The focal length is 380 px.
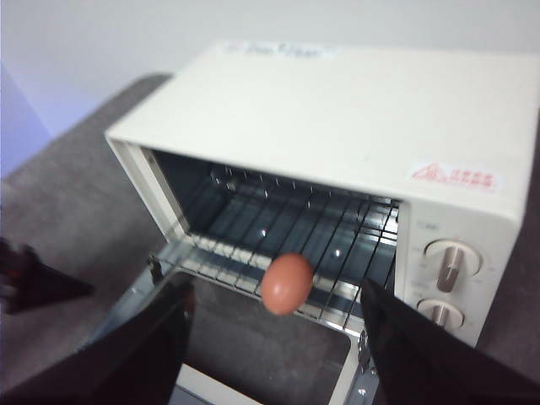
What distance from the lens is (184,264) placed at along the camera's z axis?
1.655ft

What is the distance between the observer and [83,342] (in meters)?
0.448

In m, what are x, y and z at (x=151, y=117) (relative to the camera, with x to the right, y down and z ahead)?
(-0.125, -0.083, 0.380)

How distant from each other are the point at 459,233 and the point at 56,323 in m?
0.471

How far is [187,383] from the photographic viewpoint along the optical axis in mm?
391

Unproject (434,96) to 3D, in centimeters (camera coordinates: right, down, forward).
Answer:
(13.3, -8.9, 32.3)

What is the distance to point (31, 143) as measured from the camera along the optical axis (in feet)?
4.321

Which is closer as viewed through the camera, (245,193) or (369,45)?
(245,193)

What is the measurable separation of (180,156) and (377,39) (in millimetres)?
415

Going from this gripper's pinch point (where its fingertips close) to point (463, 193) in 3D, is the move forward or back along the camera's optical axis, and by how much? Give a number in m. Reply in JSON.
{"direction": "forward", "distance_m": 0.118}

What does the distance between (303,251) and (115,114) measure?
0.607 meters

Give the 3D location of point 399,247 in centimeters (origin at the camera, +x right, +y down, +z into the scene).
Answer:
(9.4, 3.5, 29.1)

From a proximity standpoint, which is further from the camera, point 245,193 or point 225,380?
point 245,193

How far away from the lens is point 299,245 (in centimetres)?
47.3

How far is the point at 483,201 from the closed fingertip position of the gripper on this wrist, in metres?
0.171

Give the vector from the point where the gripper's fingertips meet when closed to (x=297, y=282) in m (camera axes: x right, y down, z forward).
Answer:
(0.018, 0.047, 0.235)

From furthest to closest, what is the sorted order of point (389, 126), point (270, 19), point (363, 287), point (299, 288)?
point (270, 19) → point (299, 288) → point (389, 126) → point (363, 287)

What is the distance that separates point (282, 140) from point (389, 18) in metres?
0.425

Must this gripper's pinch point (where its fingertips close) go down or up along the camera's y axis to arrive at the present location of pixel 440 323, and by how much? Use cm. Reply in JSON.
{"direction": "down", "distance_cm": 6.6}

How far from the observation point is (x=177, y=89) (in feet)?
1.366

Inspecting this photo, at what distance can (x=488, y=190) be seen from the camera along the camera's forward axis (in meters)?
0.240

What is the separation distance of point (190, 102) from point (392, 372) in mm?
349

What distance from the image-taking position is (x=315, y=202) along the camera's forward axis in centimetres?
49.9

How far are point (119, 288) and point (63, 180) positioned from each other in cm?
30.9

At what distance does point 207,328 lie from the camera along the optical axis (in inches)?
17.07

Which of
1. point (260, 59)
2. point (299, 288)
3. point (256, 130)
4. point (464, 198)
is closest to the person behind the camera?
point (464, 198)

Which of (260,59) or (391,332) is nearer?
(391,332)
